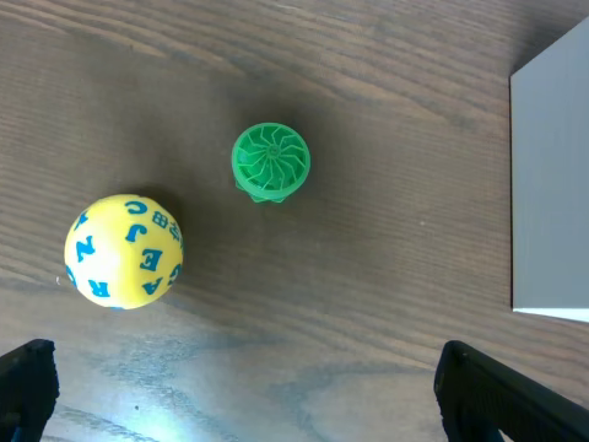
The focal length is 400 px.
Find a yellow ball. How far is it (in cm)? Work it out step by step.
Location: (124, 240)
Edge pixels: (65, 252), (182, 252)
Span in the image = 182 - 65 = 117 px
Actual span ≈ 6.1 cm
Distance from the camera = focal length * actual span / span in the image = 400 * 6.1 / 117 = 20.9 cm
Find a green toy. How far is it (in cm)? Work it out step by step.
Location: (269, 149)
Edge pixels: (232, 162), (309, 162)
Span in the image = 309 - 232 = 77 px
Actual span ≈ 5.0 cm
Distance from the camera = focal length * actual span / span in the image = 400 * 5.0 / 77 = 26.0 cm
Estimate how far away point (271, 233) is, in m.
0.276
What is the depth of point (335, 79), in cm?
30.5
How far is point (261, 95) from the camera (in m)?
0.298
